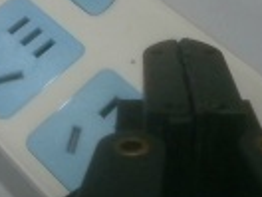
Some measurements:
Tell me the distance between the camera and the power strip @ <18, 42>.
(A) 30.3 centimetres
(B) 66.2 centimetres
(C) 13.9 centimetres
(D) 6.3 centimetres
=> C
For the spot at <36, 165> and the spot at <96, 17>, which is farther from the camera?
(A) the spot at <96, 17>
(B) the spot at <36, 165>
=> A
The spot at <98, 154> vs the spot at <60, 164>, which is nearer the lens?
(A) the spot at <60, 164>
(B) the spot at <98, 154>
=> B
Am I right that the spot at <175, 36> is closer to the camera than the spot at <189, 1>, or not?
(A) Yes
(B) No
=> A
